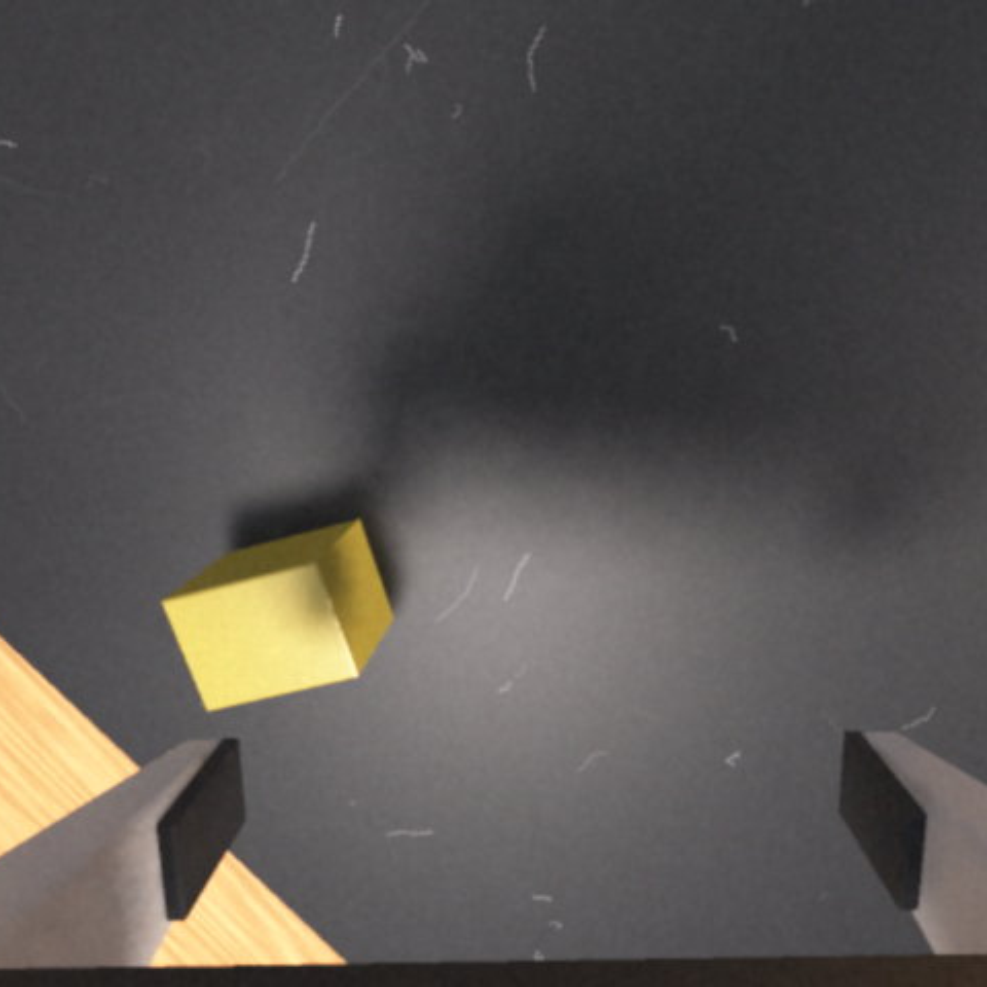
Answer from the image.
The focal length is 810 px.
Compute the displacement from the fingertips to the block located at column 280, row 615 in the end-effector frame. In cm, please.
Left 4.6 cm, up 1.1 cm, forward 3.3 cm.
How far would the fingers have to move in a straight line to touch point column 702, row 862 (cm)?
8.7 cm.
